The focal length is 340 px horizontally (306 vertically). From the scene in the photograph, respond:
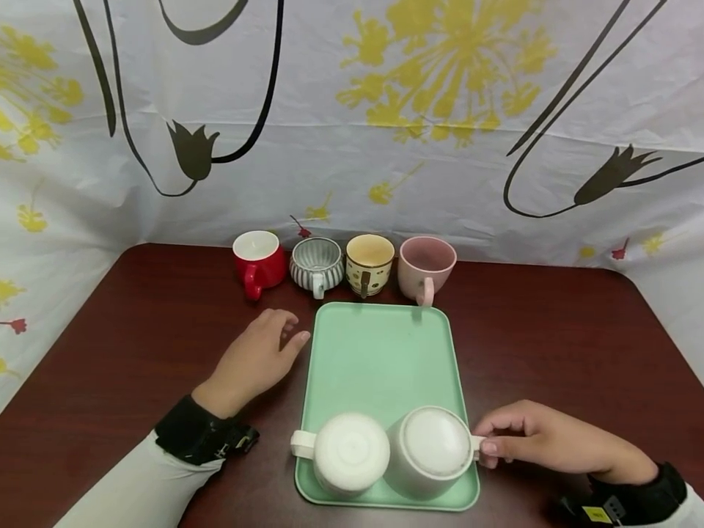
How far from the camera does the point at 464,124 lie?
47.1cm

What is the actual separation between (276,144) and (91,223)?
1.167ft

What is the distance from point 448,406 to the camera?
471 mm

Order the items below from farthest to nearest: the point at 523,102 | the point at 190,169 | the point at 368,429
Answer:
the point at 190,169 > the point at 523,102 > the point at 368,429

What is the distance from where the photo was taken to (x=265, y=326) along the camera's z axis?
43.4cm

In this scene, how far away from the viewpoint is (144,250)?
682 mm

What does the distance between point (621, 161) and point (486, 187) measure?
17.0 cm

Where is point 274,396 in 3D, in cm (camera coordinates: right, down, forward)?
(-10.9, 20.6, 47.9)

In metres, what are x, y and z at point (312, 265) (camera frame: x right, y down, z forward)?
(-0.073, 0.004, 0.631)

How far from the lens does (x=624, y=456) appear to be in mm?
337

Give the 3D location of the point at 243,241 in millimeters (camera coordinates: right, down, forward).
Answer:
(-187, -42, 588)

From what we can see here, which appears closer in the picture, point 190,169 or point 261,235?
point 190,169

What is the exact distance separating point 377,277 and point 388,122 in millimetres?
263

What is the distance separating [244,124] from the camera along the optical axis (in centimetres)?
45.7

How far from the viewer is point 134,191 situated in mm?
579

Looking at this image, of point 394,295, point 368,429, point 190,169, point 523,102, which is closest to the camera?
point 368,429

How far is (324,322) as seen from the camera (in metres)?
0.559

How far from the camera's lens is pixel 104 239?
602 mm

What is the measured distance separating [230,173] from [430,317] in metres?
0.414

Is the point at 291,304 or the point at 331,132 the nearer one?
the point at 331,132

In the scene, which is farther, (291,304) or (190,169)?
(291,304)

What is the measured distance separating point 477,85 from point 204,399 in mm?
516

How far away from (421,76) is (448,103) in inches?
2.17
